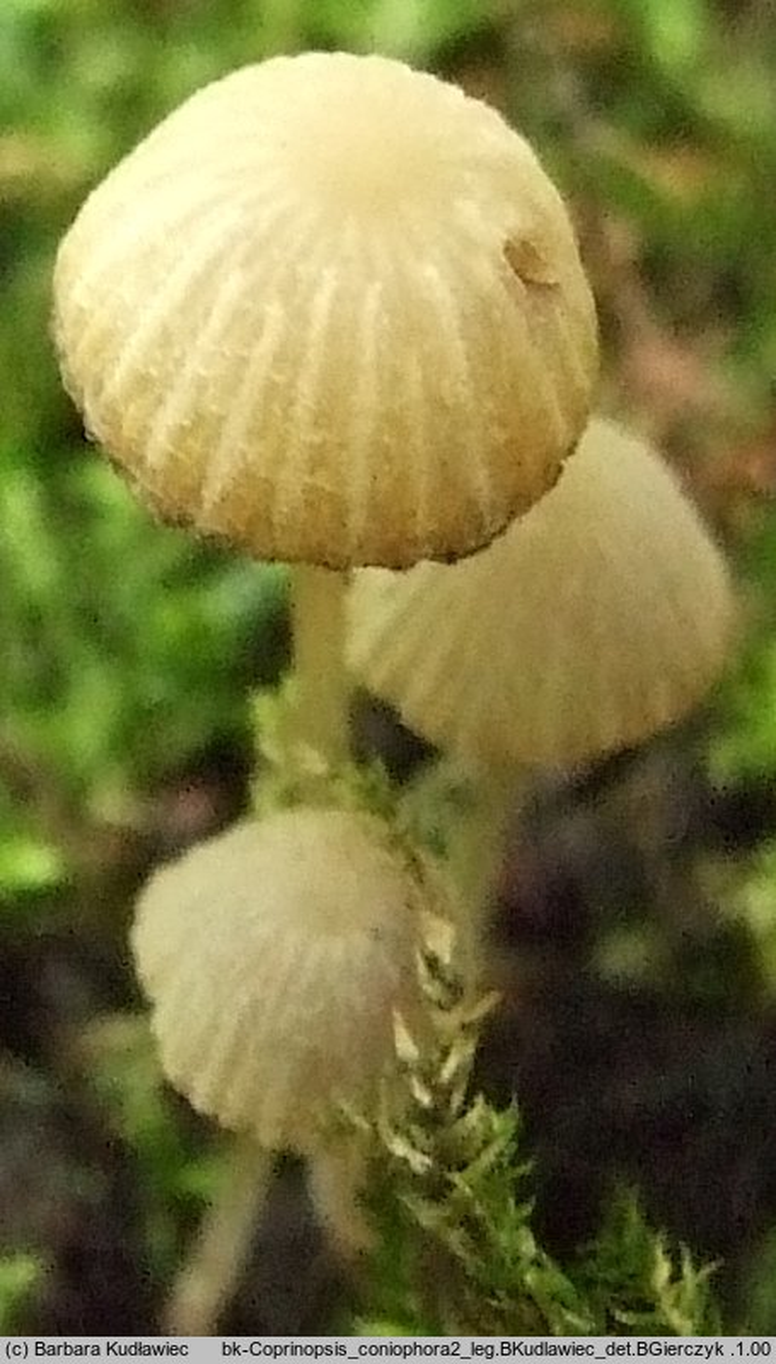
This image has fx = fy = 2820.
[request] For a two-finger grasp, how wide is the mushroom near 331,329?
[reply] 0.9 centimeters
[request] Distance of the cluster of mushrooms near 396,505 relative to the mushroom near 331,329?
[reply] 0.3 centimeters
